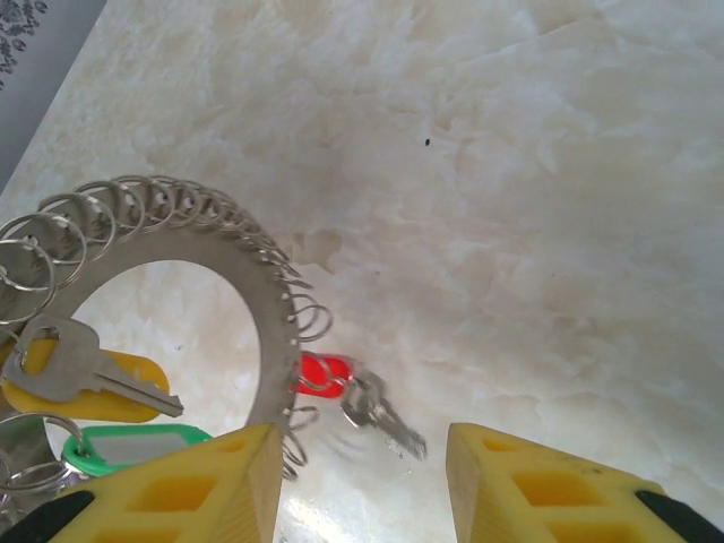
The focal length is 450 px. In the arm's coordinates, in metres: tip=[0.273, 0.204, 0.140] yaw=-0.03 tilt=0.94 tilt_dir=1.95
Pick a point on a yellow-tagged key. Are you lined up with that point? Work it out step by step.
Yellow-tagged key: at (79, 368)
Spot straight below the gripper: (503, 449)
Offset right in the picture ≈ -0.090 m
Offset up in the picture ≈ 0.022 m
Picture right, in the arm's axes = (cos(yaw), sin(yaw)) = (cos(-0.03), sin(-0.03)) = (1.000, -0.030)
Picture up, in the arm's axes = (-sin(yaw), cos(yaw)) = (0.030, 1.000)
Move = offset right * picture right + offset up * picture up = -0.090 * (1.000, -0.030) + 0.022 * (0.030, 1.000) = (-0.089, 0.025) m
Target = tip + move = (0.273, 0.204) + (-0.089, 0.025) = (0.184, 0.229) m
Length of the move = sqrt((-0.089)^2 + 0.025^2) = 0.092 m
Lined up (within 0.02 m)? 0.092 >= 0.02, so no
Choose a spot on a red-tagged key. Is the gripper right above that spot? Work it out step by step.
Red-tagged key: at (326, 373)
Spot straight below the gripper: (503, 449)
Offset right in the picture ≈ -0.091 m
Offset up in the picture ≈ 0.041 m
Picture right, in the arm's axes = (cos(yaw), sin(yaw)) = (cos(-0.03), sin(-0.03)) = (1.000, -0.030)
Picture up, in the arm's axes = (-sin(yaw), cos(yaw)) = (0.030, 1.000)
Move = offset right * picture right + offset up * picture up = -0.091 * (1.000, -0.030) + 0.041 * (0.030, 1.000) = (-0.090, 0.044) m
Target = tip + move = (0.273, 0.204) + (-0.090, 0.044) = (0.183, 0.248) m
Length of the move = sqrt((-0.090)^2 + 0.044^2) = 0.100 m
Lined up (within 0.02 m)? 0.100 >= 0.02, so no
